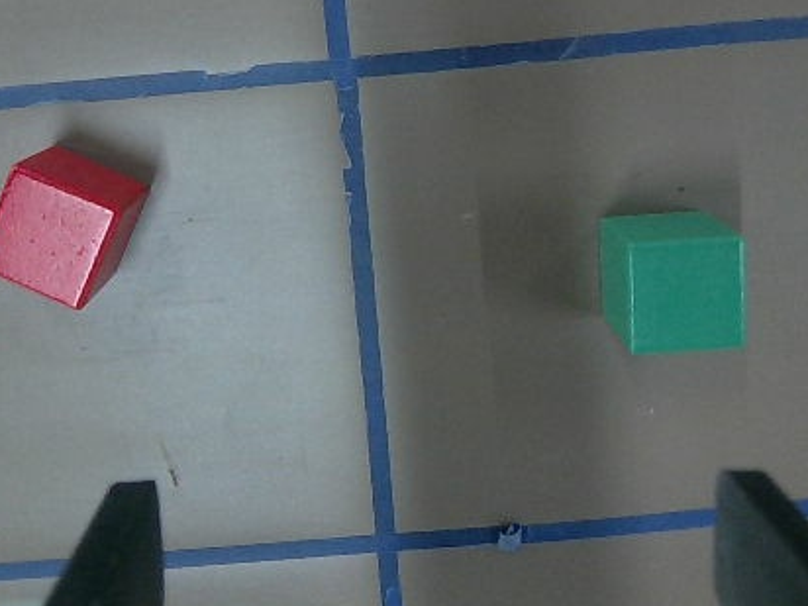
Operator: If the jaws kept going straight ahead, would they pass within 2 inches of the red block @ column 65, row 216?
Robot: no
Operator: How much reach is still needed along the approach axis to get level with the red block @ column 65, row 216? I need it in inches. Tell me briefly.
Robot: Approximately 8.6 inches.
